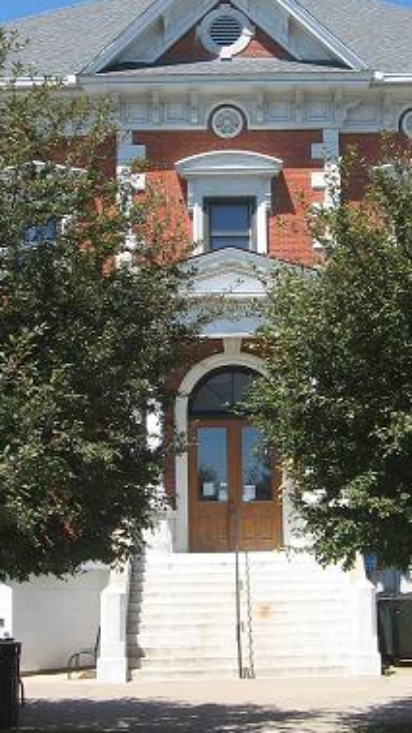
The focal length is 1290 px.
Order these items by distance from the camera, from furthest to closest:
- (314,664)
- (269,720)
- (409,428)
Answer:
(314,664) → (269,720) → (409,428)

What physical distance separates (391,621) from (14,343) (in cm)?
977

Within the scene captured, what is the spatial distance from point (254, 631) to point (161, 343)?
7.31 meters

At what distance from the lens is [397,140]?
2226 cm

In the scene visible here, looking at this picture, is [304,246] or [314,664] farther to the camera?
[304,246]

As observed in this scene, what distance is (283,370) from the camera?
11.6 m

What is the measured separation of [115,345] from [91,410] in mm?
615

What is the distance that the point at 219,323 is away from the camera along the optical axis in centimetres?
2075

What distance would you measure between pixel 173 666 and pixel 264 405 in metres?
7.03

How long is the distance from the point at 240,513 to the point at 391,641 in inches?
167

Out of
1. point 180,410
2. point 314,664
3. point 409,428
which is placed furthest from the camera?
point 180,410

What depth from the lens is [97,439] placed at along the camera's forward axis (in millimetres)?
11676

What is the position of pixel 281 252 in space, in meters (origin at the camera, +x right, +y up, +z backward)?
(1.28, 1.94, -21.96)

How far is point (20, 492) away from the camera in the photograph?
10047 mm

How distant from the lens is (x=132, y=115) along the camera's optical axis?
22.2 metres

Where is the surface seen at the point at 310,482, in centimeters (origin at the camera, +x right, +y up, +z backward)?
(95, -105, -1181)

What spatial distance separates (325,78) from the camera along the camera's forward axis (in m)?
21.6

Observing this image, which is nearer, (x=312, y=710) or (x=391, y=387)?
(x=391, y=387)

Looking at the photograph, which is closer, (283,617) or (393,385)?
(393,385)

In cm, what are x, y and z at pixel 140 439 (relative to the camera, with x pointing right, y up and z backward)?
(-62, -69, -1228)

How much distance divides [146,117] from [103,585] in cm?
792

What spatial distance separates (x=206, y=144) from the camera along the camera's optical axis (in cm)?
2228

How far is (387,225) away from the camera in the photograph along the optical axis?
11.4 m
